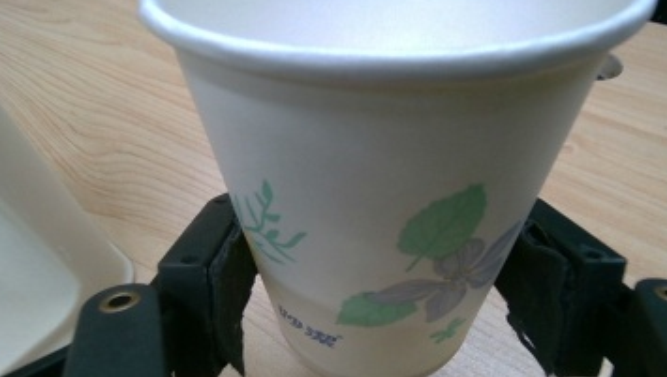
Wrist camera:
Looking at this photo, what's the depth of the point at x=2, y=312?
It's 14.1 cm away.
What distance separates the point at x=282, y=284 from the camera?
About 7.2 cm from the camera.
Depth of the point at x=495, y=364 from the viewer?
13.7 cm from the camera.
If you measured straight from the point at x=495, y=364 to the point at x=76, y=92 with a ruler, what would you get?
Estimated: 27.1 cm.
